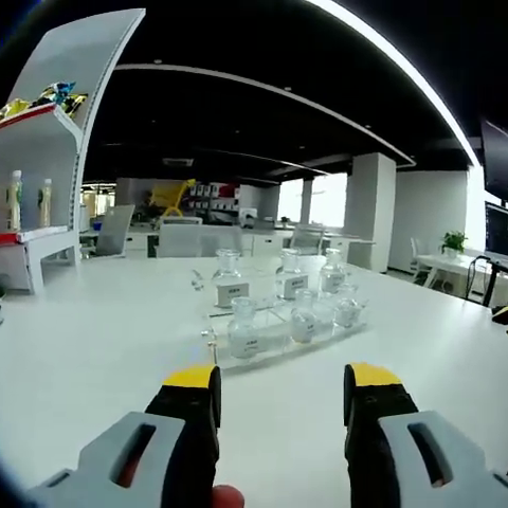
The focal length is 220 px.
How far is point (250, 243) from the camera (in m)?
2.543
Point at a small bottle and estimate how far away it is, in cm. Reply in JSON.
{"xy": [331, 275], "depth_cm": 44.4}
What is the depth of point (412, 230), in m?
4.428
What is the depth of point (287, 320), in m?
0.346
